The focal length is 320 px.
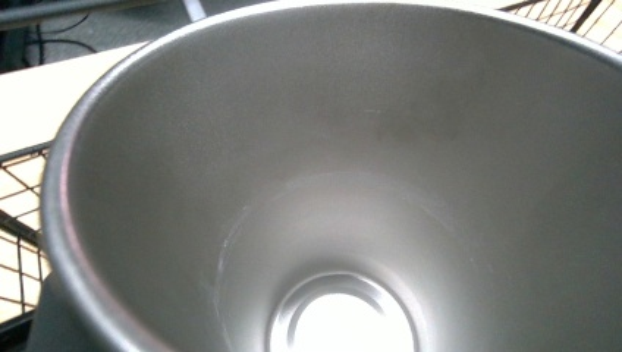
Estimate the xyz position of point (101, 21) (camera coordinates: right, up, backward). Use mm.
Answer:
(-874, 648, -1318)

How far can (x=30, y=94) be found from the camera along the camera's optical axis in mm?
228

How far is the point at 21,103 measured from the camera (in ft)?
0.732

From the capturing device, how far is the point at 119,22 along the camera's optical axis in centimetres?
131.6

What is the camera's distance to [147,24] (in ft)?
4.334

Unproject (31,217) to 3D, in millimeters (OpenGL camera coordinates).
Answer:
(-156, -23, -177)

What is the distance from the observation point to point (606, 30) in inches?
11.80

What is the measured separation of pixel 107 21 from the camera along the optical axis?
4.331ft

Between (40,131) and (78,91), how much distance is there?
1.57 inches

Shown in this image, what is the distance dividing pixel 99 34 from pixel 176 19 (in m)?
0.307

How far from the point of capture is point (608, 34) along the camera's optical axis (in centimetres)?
29.6

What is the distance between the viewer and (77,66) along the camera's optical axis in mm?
247

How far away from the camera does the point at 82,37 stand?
4.115ft

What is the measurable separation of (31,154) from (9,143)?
0.134 metres

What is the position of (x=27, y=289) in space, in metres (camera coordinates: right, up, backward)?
(-0.140, -0.056, -0.156)
